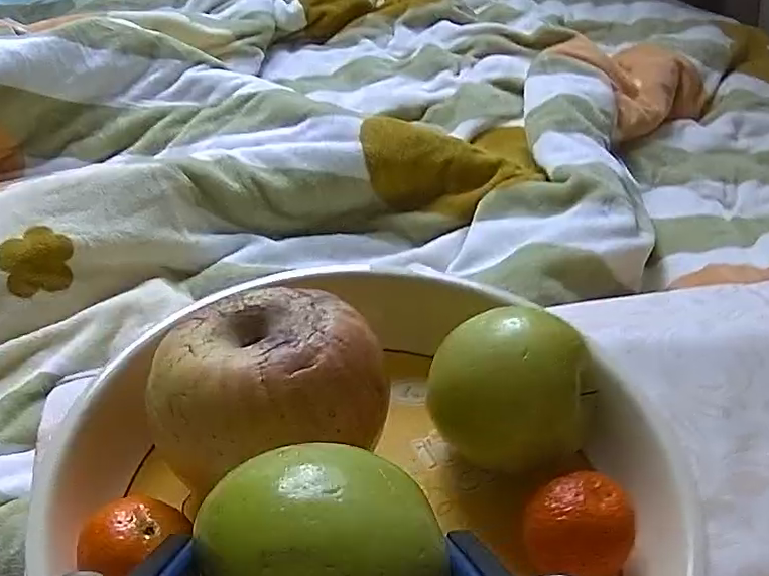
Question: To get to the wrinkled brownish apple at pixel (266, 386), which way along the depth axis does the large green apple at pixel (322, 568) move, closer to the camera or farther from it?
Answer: farther

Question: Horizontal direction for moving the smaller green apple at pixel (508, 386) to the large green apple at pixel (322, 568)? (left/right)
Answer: left

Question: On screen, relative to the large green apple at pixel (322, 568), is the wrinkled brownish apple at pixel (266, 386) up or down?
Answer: up

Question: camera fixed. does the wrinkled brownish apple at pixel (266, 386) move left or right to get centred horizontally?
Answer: right

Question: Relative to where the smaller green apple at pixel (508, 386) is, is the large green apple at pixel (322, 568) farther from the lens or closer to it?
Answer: closer

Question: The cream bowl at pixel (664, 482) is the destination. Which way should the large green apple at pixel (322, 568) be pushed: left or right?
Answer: right

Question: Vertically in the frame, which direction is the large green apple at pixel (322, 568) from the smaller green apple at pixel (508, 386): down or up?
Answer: down

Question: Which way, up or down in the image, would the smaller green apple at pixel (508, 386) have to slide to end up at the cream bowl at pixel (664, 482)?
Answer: down

